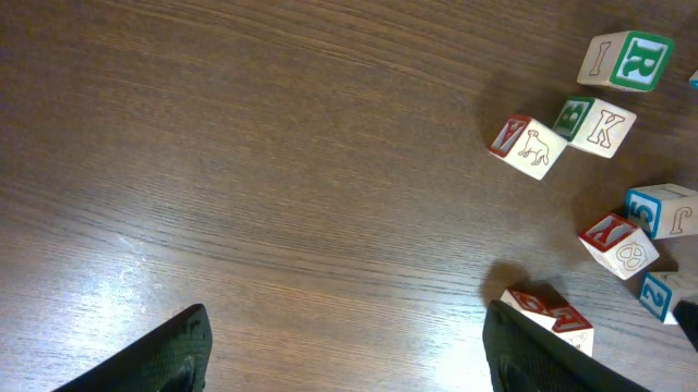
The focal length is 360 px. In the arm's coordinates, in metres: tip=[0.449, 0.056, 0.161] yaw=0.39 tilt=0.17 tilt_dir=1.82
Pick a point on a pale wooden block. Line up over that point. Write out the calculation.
Pale wooden block: at (527, 146)
Going straight down, the gripper lands at: (344, 176)
Offset right in the image ≈ 0.115 m
Offset up in the image ≈ 0.027 m
Image right, in the arm's axes = (cos(yaw), sin(yaw)) = (cos(0.39), sin(0.39)) = (0.925, 0.380)
Image up, in the arm's axes = (-sin(yaw), cos(yaw)) = (-0.380, 0.925)
Move = offset right · image right + offset up · image up = 0.115 · (0.925, 0.380) + 0.027 · (-0.380, 0.925) = (0.096, 0.069) m
Target = tip + move = (0.449, 0.056) + (0.096, 0.069) = (0.545, 0.125) m
Distance to move = √(0.096² + 0.069²) = 0.118 m
Lined up before moving (within 0.02 m)? 0.118 ≥ 0.02, so no
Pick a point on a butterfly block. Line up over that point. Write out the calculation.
Butterfly block: at (618, 245)
Going straight down, the gripper lands at: (344, 176)
Offset right in the image ≈ 0.192 m
Offset up in the image ≈ -0.042 m
Image right, in the arm's axes = (cos(yaw), sin(yaw)) = (cos(0.39), sin(0.39)) = (0.925, 0.380)
Image up, in the arm's axes = (-sin(yaw), cos(yaw)) = (-0.380, 0.925)
Move = offset right · image right + offset up · image up = 0.192 · (0.925, 0.380) + (-0.042) · (-0.380, 0.925) = (0.194, 0.034) m
Target = tip + move = (0.449, 0.056) + (0.194, 0.034) = (0.643, 0.090) m
Distance to move = √(0.194² + 0.034²) = 0.197 m
Lined up before moving (within 0.02 m)? 0.197 ≥ 0.02, so no
